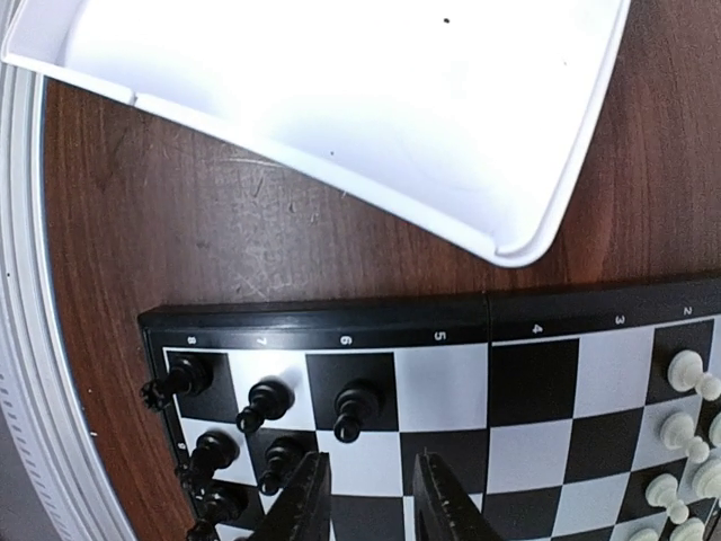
What's the distance to pixel (522, 51) from the camera position? No need to be exact.
5 inches
What's the distance to pixel (288, 153) from the camera position? No need to be exact.
4 inches
What's the distance to pixel (332, 284) from the camera position? No need to be exact.
6 inches
What's the distance to pixel (109, 242) from the camera position? No need to be exact.
6 inches
What's the distance to pixel (178, 33) from the camera position? No need to be exact.
5 inches
What's the distance to pixel (543, 308) from the camera position? No need to be exact.
5 inches
